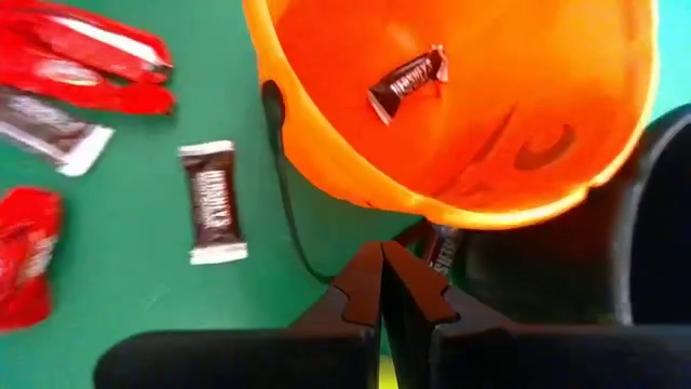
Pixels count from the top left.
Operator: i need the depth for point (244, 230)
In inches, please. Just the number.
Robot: 8.8
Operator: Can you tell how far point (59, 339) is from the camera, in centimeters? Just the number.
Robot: 19.0
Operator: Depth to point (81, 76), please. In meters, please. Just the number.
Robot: 0.191
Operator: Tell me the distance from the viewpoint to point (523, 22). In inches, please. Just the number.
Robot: 7.9
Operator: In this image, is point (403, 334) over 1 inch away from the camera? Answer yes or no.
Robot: Yes.
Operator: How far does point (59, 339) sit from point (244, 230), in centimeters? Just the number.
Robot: 11.3
